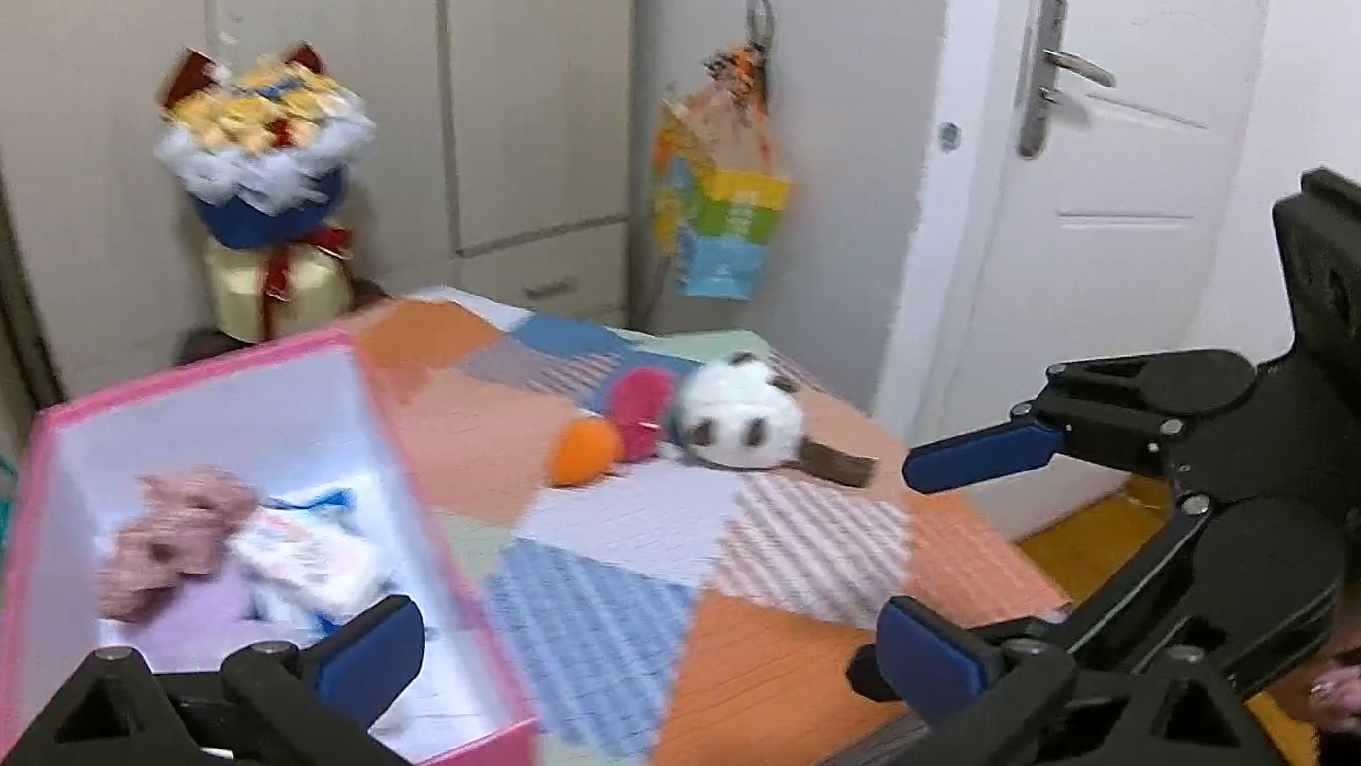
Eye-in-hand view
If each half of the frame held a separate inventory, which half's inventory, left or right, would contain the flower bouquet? left
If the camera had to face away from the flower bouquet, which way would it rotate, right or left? right
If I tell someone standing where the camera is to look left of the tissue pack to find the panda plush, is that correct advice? no
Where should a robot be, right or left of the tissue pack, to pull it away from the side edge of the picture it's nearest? right
